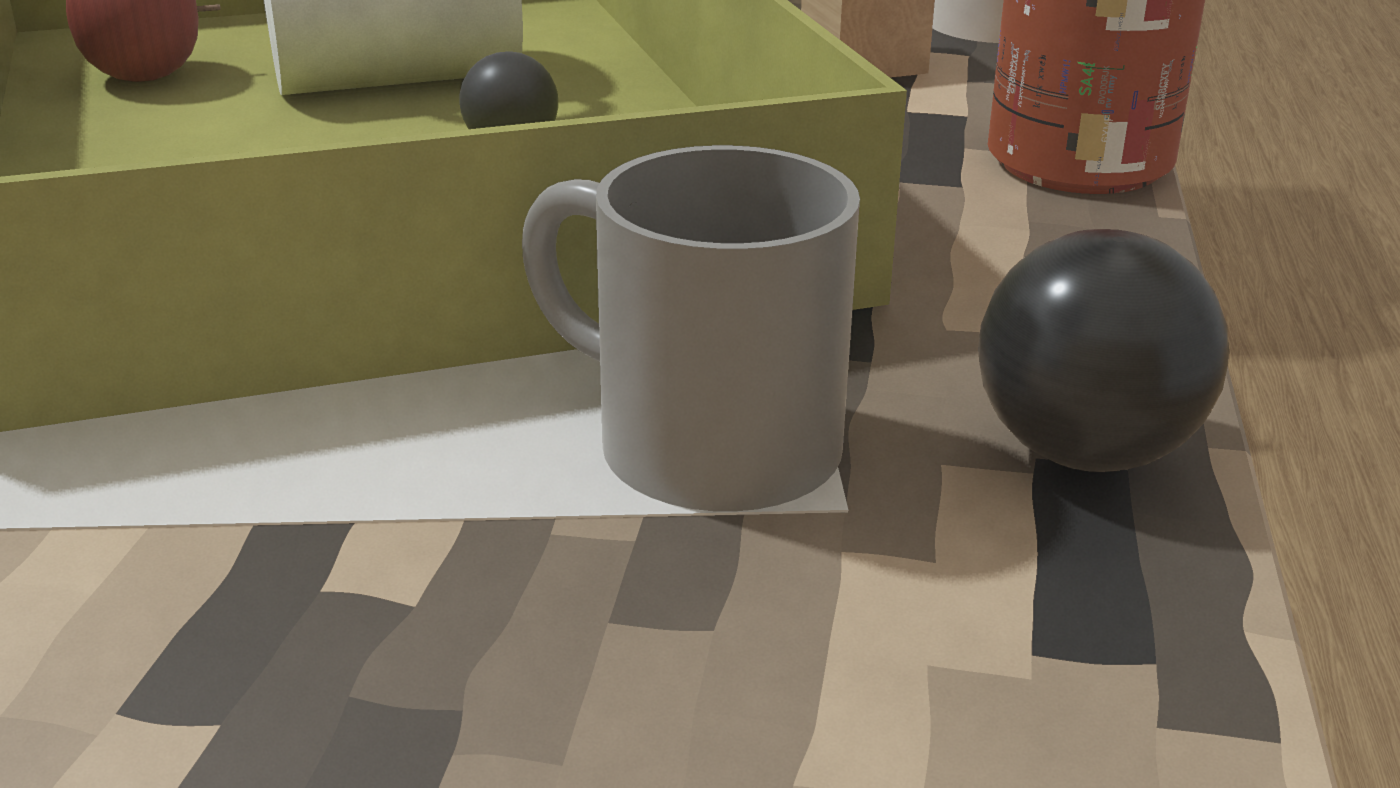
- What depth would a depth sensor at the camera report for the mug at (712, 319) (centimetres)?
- About 38.0 centimetres.
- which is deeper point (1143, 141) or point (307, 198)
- Point (1143, 141).
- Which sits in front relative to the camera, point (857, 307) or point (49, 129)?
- Point (857, 307).
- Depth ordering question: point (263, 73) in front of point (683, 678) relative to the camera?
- No.
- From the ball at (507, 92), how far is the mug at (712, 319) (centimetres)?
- About 25.4 centimetres.
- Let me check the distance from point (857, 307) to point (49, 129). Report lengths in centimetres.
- About 36.1 centimetres.
